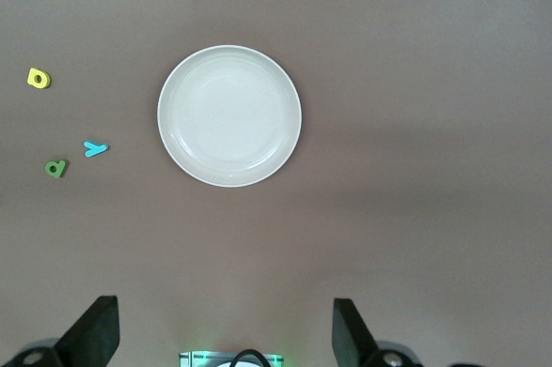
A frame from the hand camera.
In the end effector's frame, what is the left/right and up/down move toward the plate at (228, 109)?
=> Move the gripper 2.0 cm to the left and 11.0 cm up.
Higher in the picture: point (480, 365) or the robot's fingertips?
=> The robot's fingertips are higher in the picture.
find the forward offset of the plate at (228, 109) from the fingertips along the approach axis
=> Estimated 36.7 cm.
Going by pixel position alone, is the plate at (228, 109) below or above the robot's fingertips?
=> The plate at (228, 109) appears above the robot's fingertips in the frame.
